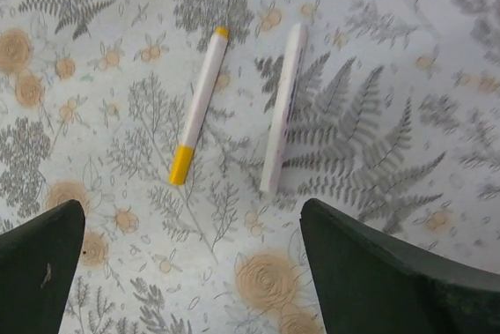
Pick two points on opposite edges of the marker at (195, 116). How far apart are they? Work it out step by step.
Real span ≈ 12.3 cm
Edge pixels: (175, 185), (223, 27)
Span in pixels = sqrt((223 - 175)^2 + (185 - 27)^2) = 165 px
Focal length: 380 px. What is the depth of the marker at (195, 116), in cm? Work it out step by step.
Distance from the camera = focal length * real span / span in pixels = 380 * 12.3 / 165 = 28.3 cm
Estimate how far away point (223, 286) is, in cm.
28.5
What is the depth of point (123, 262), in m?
0.30
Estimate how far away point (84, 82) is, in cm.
31.9
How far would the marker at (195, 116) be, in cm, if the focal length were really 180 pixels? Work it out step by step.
Distance from the camera = focal length * real span / span in pixels = 180 * 12.3 / 165 = 13.4 cm
